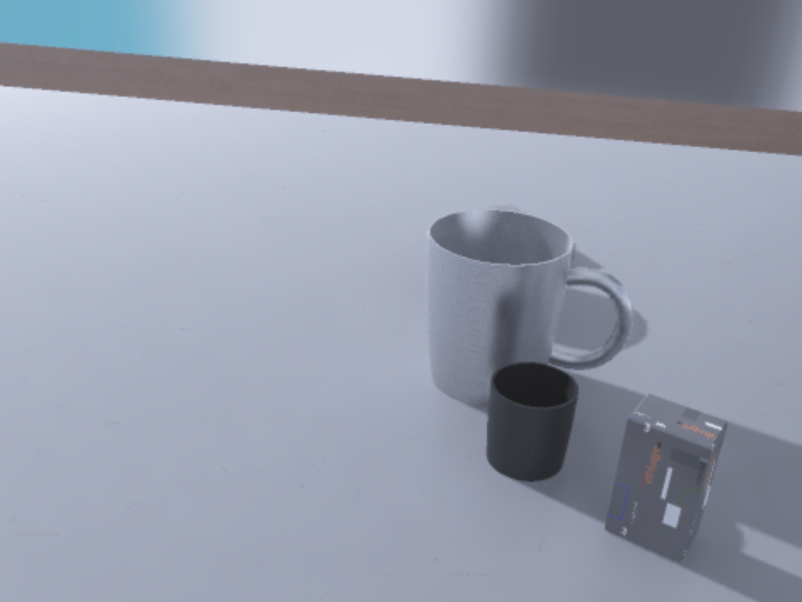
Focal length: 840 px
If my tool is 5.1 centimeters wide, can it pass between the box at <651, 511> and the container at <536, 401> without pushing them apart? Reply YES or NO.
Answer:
NO
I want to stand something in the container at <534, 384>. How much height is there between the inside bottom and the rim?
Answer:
3.8 centimeters
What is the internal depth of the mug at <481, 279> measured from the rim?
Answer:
8.7 centimeters
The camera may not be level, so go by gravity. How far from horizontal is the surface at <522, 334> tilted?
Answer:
86 degrees
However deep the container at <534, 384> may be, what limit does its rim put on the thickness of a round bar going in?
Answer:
4.1 centimeters
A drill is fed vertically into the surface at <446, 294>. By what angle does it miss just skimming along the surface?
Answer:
2 degrees
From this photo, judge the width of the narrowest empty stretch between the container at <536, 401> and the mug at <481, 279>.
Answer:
2.0 centimeters
